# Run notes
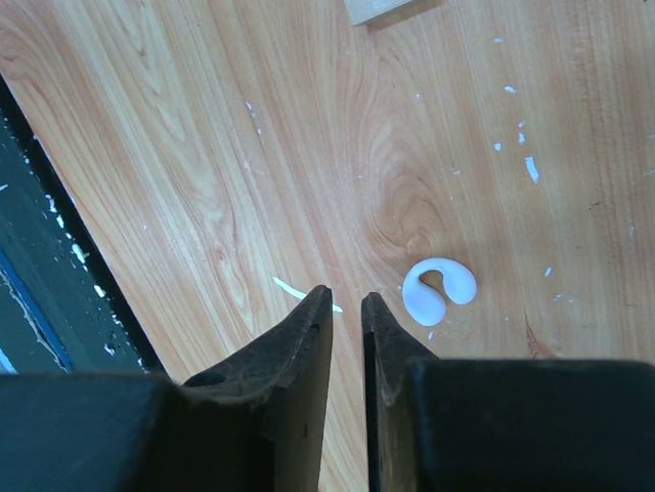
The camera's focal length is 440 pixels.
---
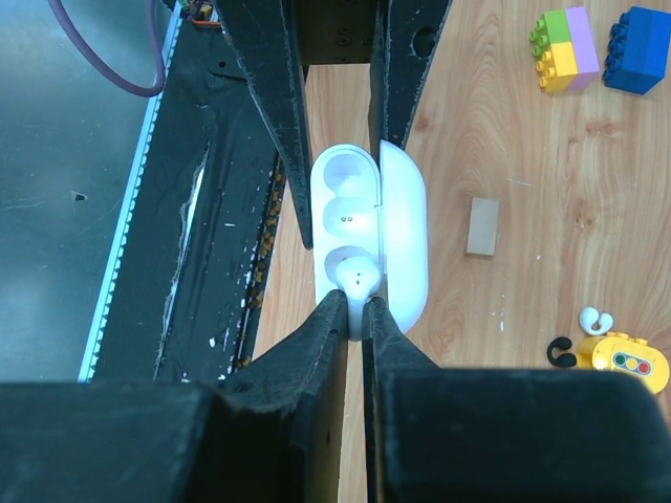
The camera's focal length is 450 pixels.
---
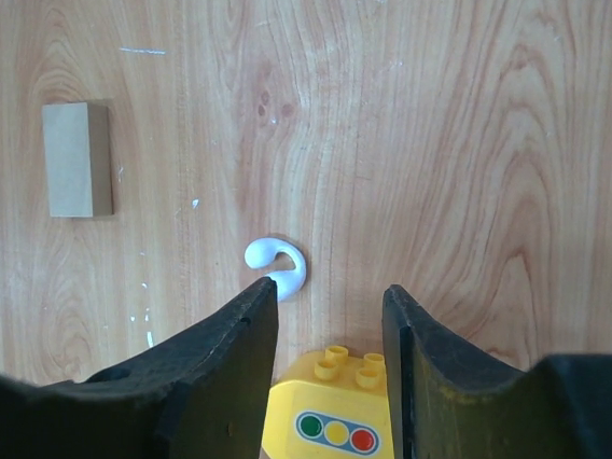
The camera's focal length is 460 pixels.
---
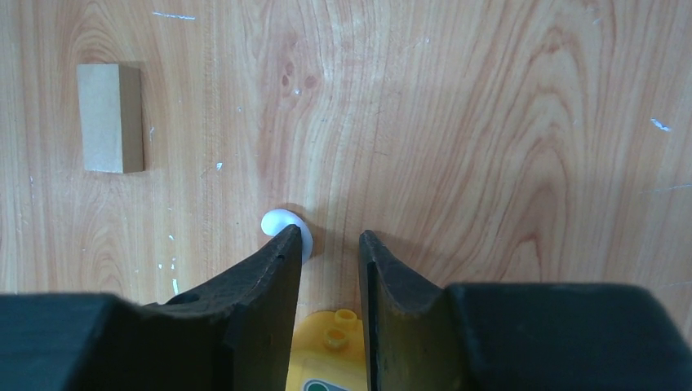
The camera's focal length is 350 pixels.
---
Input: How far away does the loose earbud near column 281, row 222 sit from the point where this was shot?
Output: About 6.2 inches.
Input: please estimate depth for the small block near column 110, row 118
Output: About 6.3 inches.
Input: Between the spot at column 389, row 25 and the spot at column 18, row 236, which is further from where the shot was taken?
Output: The spot at column 18, row 236.
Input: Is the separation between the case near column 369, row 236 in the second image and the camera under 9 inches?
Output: Yes.
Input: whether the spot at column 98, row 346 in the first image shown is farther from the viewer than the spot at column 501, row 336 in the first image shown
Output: Yes.
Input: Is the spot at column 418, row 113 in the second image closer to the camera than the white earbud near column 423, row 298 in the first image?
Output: No.
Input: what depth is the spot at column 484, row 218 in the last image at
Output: About 5.5 inches.
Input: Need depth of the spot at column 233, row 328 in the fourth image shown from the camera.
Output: About 2.5 inches.
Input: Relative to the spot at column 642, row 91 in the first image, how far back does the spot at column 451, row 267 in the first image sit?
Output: About 1.6 inches.
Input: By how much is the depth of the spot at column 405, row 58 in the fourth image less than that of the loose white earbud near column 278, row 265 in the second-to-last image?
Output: 2.5 inches.
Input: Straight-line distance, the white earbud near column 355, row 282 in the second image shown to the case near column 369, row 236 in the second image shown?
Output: About 0.7 inches.
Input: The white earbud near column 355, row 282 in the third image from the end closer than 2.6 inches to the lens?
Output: No.
